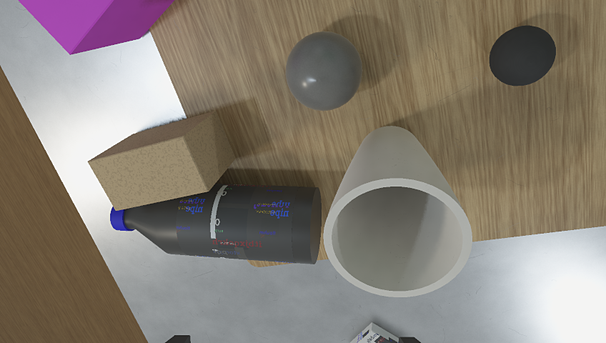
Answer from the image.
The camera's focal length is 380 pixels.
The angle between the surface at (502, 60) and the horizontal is 51 degrees.
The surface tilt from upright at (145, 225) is 58 degrees.
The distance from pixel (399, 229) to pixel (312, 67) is 133 mm.
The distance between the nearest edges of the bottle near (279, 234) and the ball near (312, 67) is 71 mm.
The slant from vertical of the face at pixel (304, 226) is 58 degrees.
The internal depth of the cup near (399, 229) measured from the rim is 122 mm.
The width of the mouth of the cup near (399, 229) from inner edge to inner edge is 73 mm.
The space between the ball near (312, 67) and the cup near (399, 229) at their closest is 34 mm.
